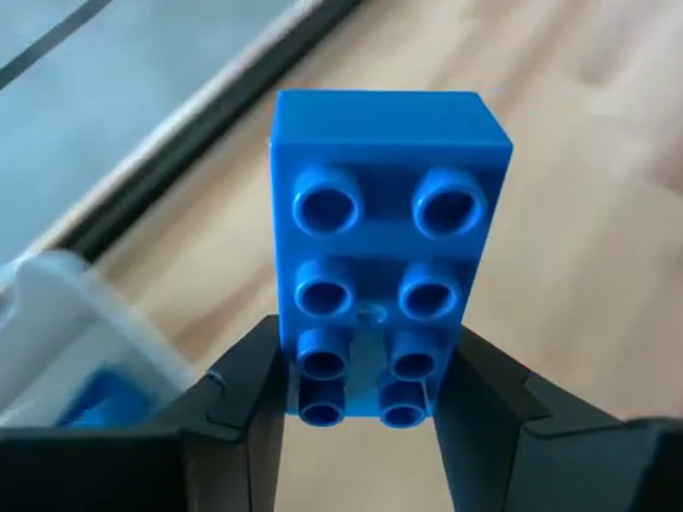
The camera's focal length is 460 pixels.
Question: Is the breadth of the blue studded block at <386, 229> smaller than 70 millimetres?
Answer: Yes

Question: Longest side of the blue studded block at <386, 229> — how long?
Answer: Roughly 0.064 metres

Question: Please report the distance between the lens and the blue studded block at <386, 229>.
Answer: Roughly 0.070 metres

